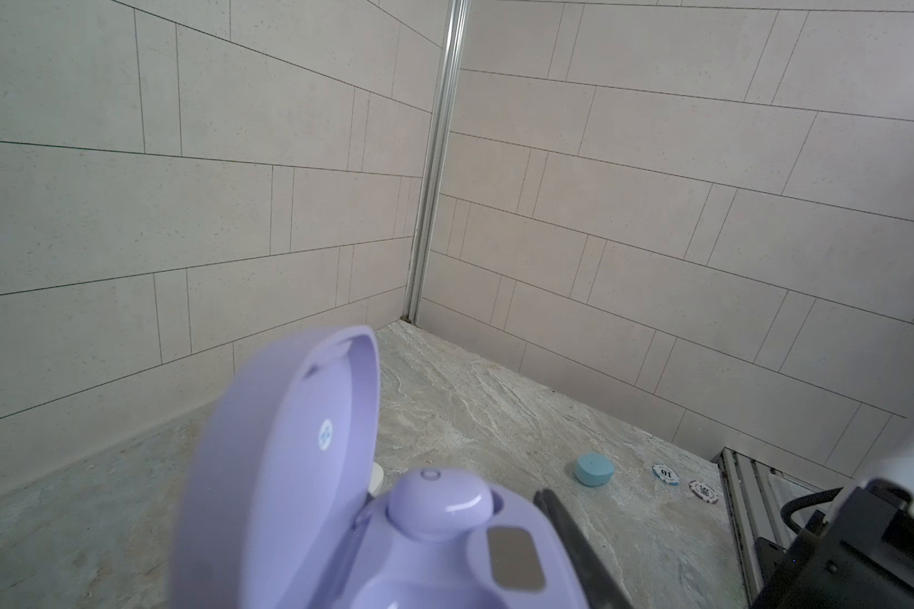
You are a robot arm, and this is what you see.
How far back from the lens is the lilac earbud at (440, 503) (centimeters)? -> I'd estimate 7.6 centimeters.
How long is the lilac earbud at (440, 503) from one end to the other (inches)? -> I make the lilac earbud at (440, 503) about 0.9 inches.
